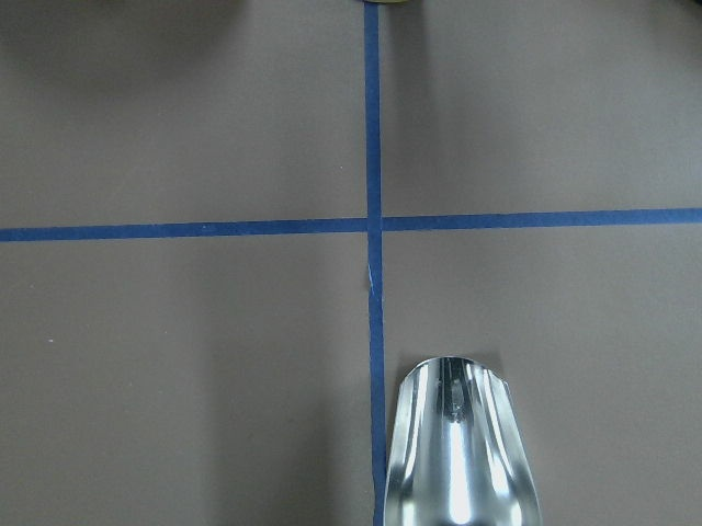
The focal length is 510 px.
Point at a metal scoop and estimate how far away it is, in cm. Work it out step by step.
Position in the image: (459, 471)
Edges: (392, 441), (520, 441)
Apparent size = 520 − 392 = 128 px
Physical size ≈ 8.4 cm
Distance from the camera = focal length × physical size ÷ apparent size = 510 × 8.4 ÷ 128 = 33.5 cm
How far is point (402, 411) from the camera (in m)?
0.34
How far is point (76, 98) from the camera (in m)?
0.38
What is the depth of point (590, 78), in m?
0.35
